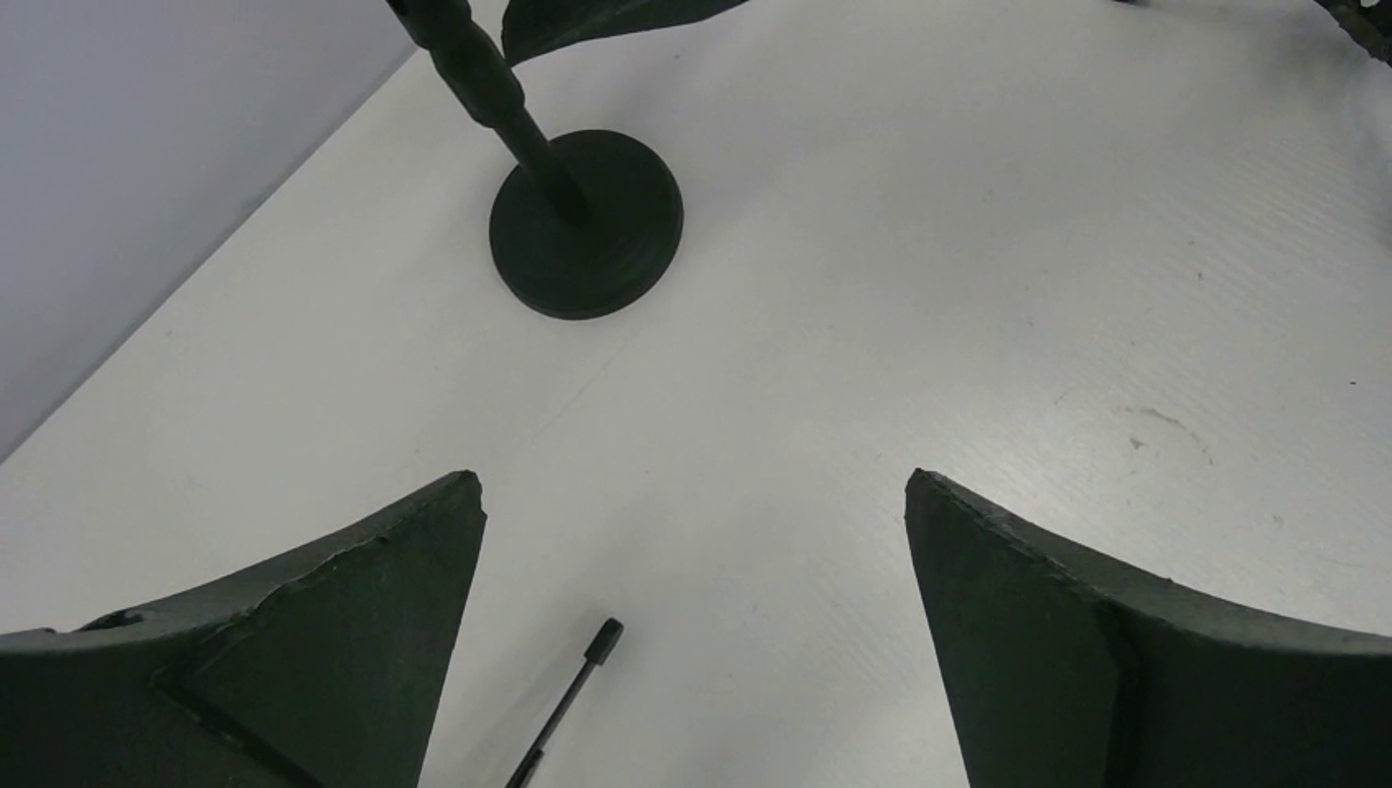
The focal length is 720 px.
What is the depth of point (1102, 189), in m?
0.345
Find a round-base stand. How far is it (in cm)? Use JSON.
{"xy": [576, 270], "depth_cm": 37.9}
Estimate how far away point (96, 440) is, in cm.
44.3
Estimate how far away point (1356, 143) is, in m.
0.325
